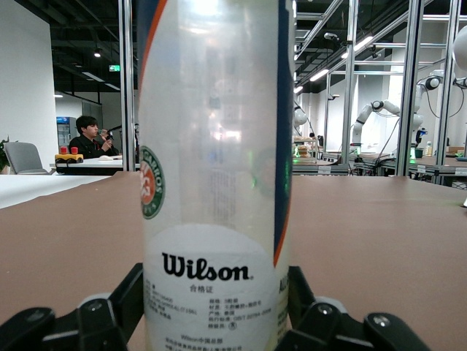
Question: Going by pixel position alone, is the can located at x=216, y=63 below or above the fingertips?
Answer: above

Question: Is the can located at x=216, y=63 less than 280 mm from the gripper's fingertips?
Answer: yep

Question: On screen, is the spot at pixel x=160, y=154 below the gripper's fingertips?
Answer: nope

